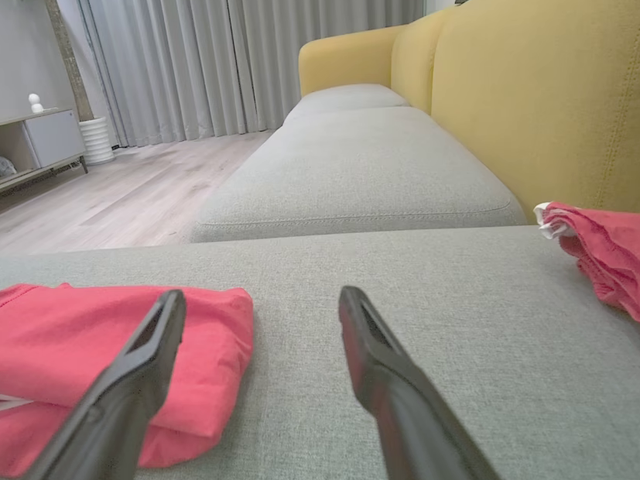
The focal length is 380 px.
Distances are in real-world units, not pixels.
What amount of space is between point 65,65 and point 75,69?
77mm

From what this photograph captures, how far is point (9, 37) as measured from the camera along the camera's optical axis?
2440 millimetres

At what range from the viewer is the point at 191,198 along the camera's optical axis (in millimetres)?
1915

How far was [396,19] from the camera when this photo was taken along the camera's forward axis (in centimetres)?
328.7

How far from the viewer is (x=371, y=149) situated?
32.65 inches

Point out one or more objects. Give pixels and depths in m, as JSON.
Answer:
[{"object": "red garment", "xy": [86, 364], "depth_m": 0.192}]

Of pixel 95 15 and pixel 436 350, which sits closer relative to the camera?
pixel 436 350

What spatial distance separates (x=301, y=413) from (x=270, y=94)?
3.66 metres

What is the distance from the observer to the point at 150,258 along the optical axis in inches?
16.53

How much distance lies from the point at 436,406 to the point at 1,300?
1.038ft

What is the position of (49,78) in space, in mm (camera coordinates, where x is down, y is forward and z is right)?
(-1298, 2792, -2129)

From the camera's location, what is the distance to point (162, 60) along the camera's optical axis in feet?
11.31

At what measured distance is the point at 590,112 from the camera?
55.2 centimetres

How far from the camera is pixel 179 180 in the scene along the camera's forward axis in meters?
2.28

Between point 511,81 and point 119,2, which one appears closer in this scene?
point 511,81

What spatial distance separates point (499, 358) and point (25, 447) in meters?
0.28

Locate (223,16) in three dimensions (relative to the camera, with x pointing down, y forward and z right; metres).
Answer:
(-1.914, 3.299, -0.830)

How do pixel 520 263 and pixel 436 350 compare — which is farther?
pixel 520 263
